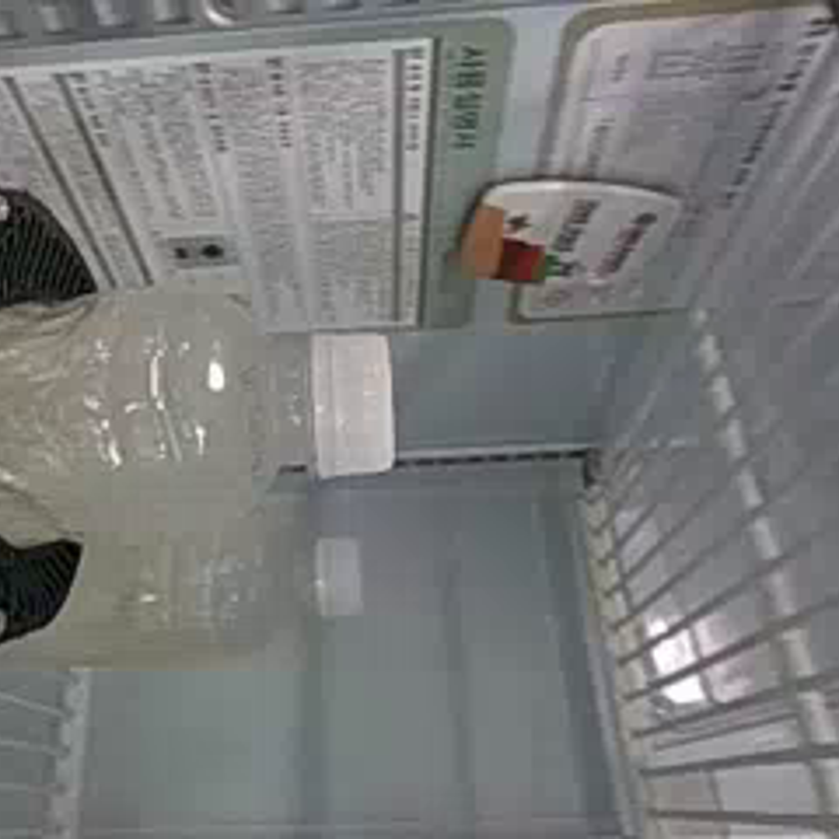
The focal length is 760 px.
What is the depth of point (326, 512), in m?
0.446
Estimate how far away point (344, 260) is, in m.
0.275
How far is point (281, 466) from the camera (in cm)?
16.1
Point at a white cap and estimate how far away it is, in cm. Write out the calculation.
Pixel: (351, 361)
Opposite edges: (347, 337), (357, 473)
Size in pixels = √((357 - 347)² + (473 - 337)²) = 136 px
Actual size ≈ 2.9 cm
Depth = focal length × actual size / size in pixels = 760 × 2.9 / 136 = 16.2 cm
